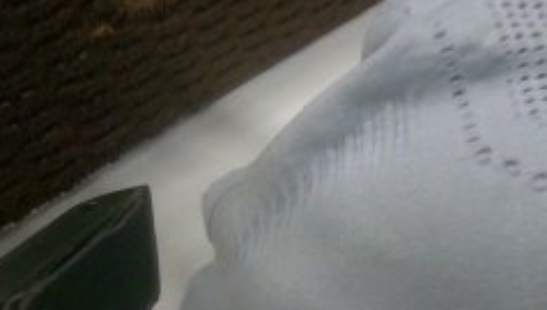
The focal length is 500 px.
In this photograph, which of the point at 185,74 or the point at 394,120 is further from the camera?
the point at 185,74

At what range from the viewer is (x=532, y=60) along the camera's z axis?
0.108 metres

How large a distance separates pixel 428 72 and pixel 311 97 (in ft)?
0.586

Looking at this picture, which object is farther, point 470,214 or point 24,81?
point 24,81

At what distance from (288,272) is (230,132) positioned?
6.69 inches

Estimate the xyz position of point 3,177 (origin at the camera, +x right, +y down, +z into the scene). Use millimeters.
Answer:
(-121, 11, 247)

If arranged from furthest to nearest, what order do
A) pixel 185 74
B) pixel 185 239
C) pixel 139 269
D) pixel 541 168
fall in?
pixel 185 74
pixel 185 239
pixel 541 168
pixel 139 269

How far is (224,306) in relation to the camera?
0.134m

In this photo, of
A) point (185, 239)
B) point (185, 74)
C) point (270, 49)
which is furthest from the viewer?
point (270, 49)

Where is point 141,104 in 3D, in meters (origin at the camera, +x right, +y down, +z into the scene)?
(-0.068, -0.026, 0.276)

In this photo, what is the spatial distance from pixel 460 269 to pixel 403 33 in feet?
0.186

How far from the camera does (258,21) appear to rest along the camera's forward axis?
304 millimetres

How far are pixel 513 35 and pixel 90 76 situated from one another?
0.202m

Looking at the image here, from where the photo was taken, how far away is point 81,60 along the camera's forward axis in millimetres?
249

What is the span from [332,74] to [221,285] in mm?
193

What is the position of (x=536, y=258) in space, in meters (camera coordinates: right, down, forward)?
(0.053, 0.021, 0.093)

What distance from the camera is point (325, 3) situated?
33.0 centimetres

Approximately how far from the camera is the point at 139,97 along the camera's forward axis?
0.274m

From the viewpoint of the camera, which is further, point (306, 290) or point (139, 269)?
point (306, 290)

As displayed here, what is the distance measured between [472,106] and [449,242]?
32mm

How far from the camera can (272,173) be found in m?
0.139

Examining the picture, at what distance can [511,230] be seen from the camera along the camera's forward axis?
0.095 meters

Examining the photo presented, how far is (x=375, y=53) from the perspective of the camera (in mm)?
121
